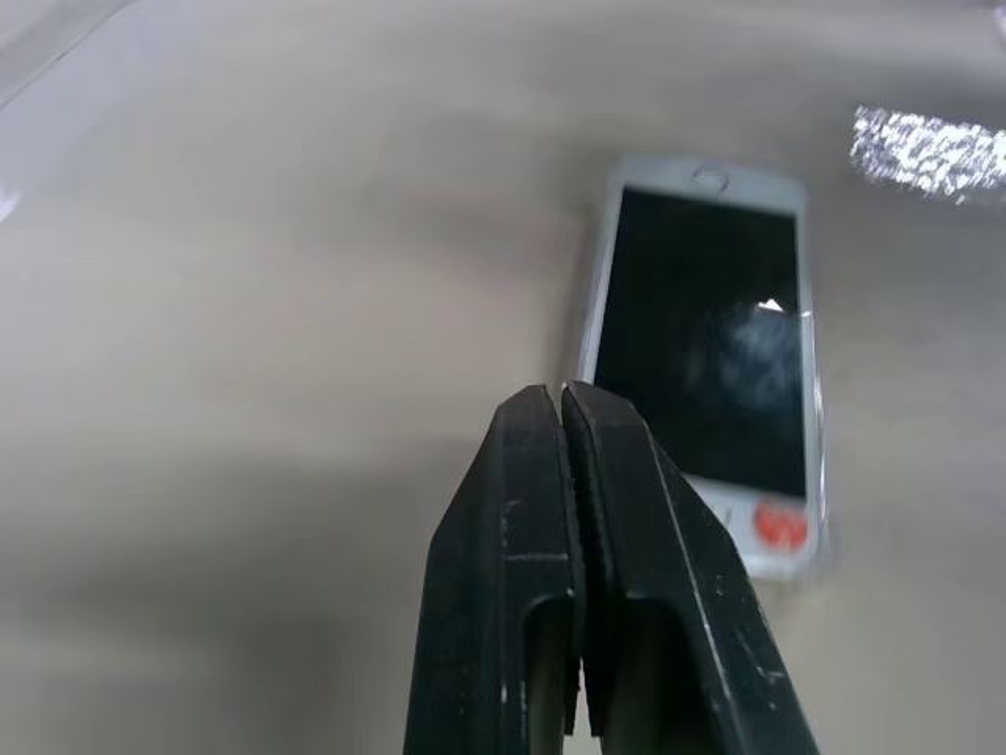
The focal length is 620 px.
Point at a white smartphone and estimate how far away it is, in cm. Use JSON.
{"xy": [700, 310], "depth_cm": 16.6}
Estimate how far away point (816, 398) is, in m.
0.157
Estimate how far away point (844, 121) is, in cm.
22.6
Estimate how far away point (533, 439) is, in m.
0.075
